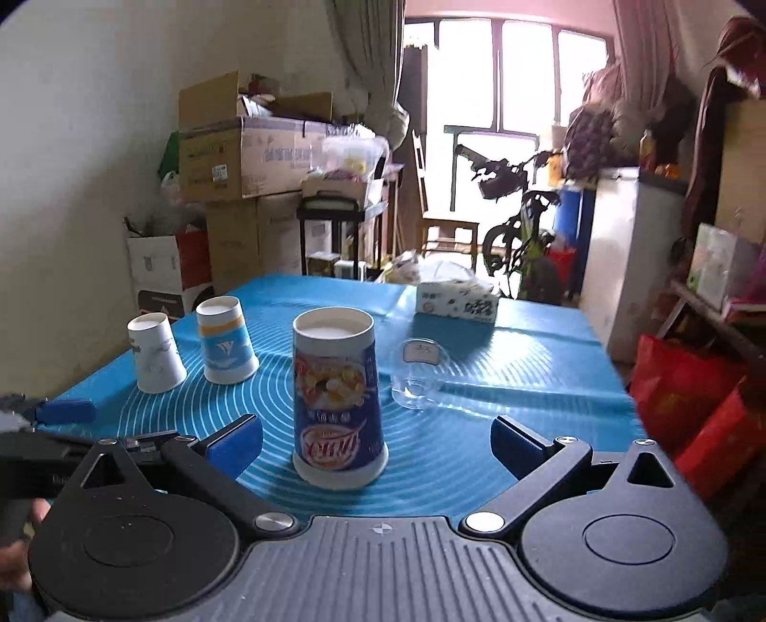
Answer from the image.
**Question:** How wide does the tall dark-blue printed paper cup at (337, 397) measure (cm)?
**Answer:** I'd say 5.8 centimetres.

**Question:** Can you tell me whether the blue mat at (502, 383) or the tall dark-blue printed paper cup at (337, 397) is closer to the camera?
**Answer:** I'd say the tall dark-blue printed paper cup.

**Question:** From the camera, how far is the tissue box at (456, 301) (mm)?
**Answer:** It's roughly 531 millimetres from the lens.

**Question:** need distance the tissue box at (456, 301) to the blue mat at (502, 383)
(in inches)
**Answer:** The distance is about 7.2 inches.

